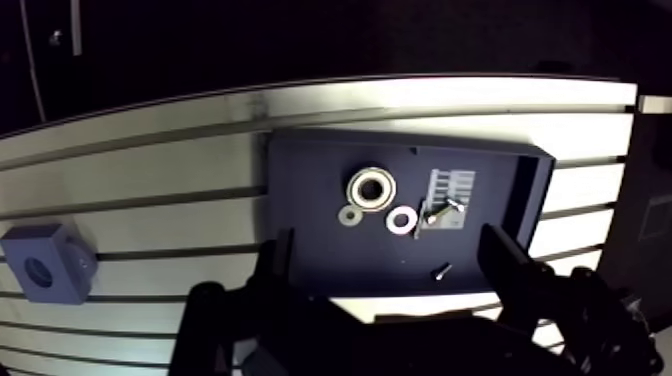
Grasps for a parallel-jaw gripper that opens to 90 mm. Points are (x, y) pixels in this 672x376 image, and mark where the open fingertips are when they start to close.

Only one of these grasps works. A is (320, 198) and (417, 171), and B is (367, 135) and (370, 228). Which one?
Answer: A

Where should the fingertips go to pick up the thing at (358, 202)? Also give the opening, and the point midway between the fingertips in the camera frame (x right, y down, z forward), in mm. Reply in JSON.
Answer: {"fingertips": [[333, 198], [405, 171]], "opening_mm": 56, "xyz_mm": [34, -5, 274]}

